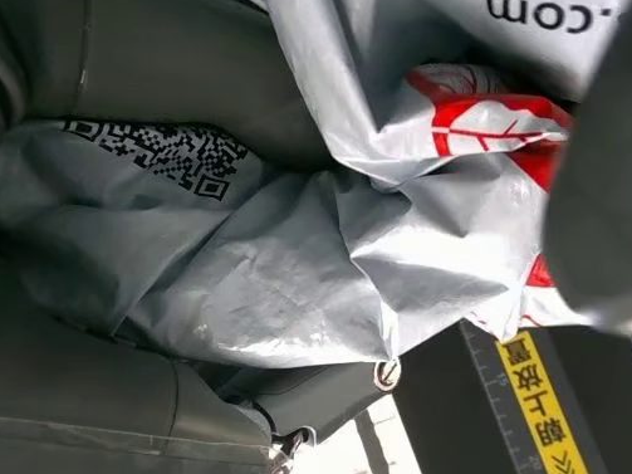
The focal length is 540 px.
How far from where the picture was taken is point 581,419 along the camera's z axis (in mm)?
268

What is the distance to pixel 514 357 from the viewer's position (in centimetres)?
28.2

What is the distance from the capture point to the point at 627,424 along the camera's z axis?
10.36 inches

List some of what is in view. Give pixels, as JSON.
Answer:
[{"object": "package", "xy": [319, 255]}]

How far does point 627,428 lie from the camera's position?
0.263 meters

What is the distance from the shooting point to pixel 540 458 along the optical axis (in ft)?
0.872

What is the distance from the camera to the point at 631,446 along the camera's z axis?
10.22 inches

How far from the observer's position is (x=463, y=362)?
0.285 metres

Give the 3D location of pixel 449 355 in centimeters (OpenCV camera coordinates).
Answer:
(7.3, 6.4, 28.8)

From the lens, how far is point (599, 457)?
261 mm
